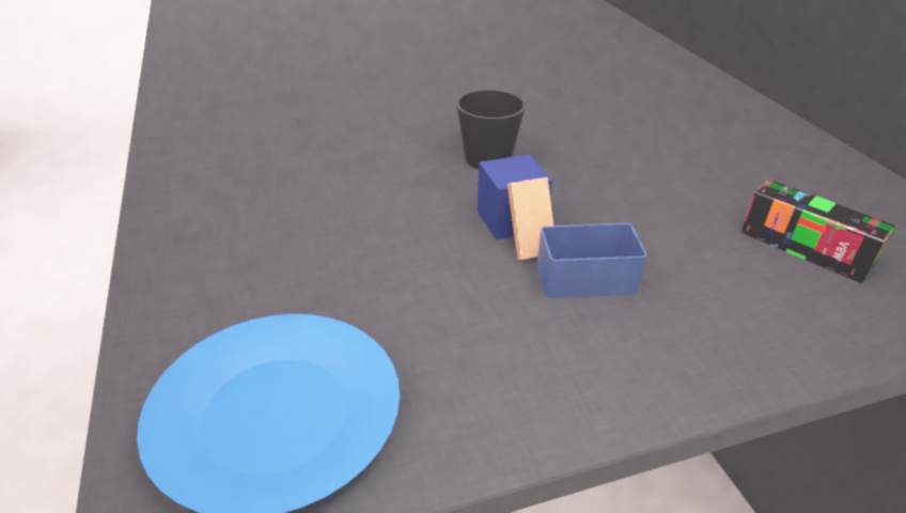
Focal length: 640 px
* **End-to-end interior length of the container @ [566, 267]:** 9.0 cm
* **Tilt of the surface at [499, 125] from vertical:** 10 deg
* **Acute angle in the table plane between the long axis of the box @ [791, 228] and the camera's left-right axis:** 43 deg
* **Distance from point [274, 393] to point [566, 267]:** 28.7 cm
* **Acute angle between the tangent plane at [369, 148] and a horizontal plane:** 0 deg
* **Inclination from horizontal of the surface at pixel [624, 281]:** 90 deg
